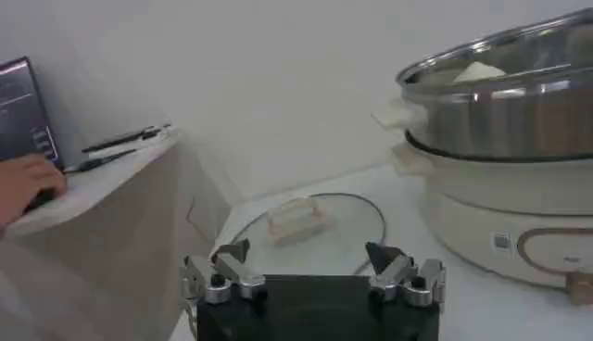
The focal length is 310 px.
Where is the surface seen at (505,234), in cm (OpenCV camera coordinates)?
(20.6, 6.3, 29.6)

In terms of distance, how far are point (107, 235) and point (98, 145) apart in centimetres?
28.7

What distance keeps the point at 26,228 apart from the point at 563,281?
1.972 ft

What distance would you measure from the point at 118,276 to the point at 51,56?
0.59 metres

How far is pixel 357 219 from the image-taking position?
0.53 m

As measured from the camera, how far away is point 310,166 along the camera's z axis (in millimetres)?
708

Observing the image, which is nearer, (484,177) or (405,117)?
(484,177)

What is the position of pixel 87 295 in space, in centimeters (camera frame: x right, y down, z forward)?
(-61.3, 36.8, 89.7)

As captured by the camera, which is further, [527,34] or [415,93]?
[527,34]

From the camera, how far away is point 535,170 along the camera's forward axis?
248 millimetres

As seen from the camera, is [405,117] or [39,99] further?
[39,99]

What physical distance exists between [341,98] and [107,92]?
0.51 m

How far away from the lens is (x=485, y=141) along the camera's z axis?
262 millimetres

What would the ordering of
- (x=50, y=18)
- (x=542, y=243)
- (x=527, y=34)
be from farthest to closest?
(x=50, y=18)
(x=527, y=34)
(x=542, y=243)

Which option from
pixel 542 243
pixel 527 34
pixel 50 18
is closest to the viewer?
pixel 542 243

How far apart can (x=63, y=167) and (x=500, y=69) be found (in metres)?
0.83

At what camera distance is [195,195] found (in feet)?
2.47

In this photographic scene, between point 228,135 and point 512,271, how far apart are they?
56.5cm

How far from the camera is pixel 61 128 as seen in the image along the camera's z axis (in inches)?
27.74

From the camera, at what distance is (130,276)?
2.828ft

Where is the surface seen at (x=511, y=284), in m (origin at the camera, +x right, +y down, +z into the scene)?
(0.230, 0.121, 0.320)

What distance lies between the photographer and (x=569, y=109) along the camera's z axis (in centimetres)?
21.5

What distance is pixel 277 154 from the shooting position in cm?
70.3
